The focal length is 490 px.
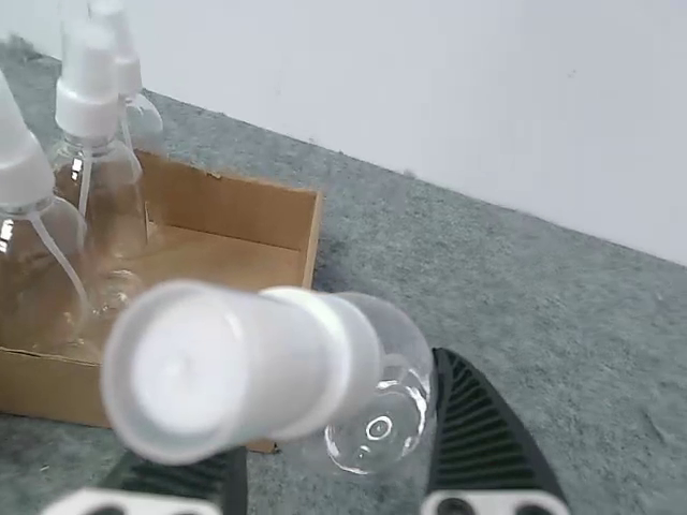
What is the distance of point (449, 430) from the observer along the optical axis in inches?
3.86

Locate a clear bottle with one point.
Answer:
(376, 412)

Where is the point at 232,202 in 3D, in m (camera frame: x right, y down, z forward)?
(-0.072, -0.036, 0.328)

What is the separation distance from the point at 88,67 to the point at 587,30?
0.352 metres

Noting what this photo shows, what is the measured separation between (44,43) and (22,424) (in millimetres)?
409

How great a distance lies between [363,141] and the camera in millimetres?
474

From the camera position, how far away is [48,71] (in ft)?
1.558

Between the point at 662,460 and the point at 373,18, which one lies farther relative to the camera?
the point at 373,18

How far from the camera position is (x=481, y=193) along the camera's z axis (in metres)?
0.477

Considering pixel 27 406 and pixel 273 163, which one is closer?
pixel 27 406

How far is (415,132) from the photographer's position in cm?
45.6

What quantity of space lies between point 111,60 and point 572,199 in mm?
404

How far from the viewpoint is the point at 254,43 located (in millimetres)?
436

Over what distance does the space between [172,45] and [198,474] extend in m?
0.454

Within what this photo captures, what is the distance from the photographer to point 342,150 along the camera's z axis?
0.484 metres

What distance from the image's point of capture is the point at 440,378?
0.365ft

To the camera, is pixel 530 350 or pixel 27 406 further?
pixel 530 350

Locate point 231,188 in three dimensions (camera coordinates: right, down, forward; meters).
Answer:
(-0.071, -0.044, 0.322)
